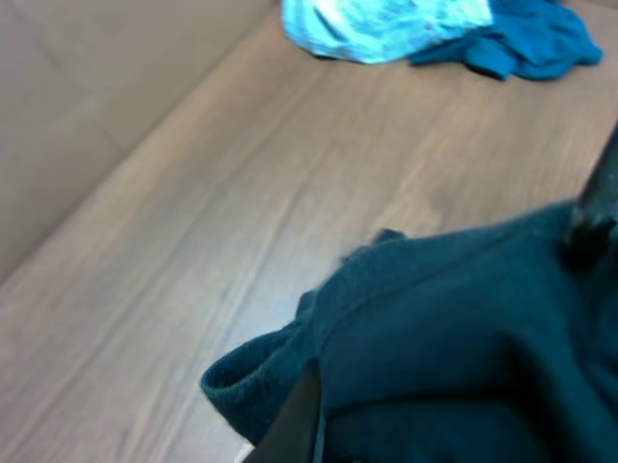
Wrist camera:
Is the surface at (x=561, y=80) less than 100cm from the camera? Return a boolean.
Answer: true
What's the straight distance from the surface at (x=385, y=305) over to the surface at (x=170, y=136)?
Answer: approximately 609mm
